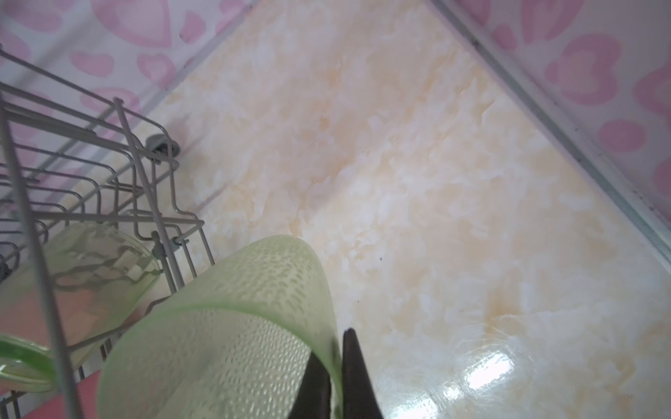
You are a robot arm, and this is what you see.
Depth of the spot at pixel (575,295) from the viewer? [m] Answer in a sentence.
The estimated depth of the spot at pixel (575,295) from the camera is 0.197 m.
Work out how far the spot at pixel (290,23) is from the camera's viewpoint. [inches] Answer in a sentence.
Along the camera's viewing axis, the spot at pixel (290,23) is 11.0 in out.
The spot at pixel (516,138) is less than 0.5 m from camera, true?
yes
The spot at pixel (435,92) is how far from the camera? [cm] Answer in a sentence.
The distance from the camera to the spot at pixel (435,92) is 23.6 cm.
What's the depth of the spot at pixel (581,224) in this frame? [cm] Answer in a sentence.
Looking through the camera, the spot at pixel (581,224) is about 20.0 cm away.
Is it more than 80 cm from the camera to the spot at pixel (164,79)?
no
